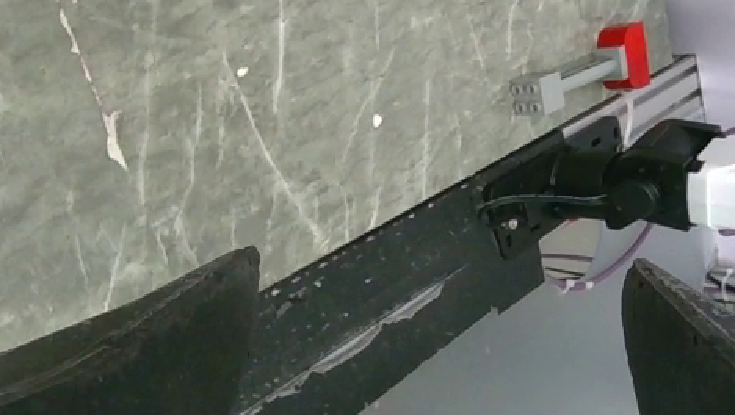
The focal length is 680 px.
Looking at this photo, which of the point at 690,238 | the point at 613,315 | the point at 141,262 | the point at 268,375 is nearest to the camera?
the point at 141,262

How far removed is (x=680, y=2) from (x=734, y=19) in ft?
0.216

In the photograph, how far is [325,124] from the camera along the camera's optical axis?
1.527 ft

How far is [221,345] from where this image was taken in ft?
0.431

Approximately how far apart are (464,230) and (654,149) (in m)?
0.164

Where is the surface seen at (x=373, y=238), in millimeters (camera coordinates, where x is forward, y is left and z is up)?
(497, -6, -22)

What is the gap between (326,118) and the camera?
0.465 meters

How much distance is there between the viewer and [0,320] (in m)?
0.366

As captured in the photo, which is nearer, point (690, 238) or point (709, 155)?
point (709, 155)

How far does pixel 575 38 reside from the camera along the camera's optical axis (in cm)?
62.0

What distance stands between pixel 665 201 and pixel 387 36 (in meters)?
0.246

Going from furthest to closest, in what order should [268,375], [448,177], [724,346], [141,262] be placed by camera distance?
[448,177] > [268,375] > [141,262] > [724,346]

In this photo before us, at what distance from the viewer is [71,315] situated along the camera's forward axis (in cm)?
38.5

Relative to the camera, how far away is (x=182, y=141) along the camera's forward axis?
0.410 metres

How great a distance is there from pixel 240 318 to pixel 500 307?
468mm

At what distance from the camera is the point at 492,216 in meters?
0.559

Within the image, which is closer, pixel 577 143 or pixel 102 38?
pixel 102 38

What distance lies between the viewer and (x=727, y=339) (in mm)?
90

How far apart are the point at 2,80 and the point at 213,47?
0.362 ft

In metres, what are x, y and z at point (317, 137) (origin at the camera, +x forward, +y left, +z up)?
(0.462, 0.032, 0.047)

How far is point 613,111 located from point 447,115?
22.2cm

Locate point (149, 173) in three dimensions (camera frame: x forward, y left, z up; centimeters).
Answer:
(40.1, 12.0, 2.0)

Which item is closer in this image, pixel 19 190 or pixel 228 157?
pixel 19 190
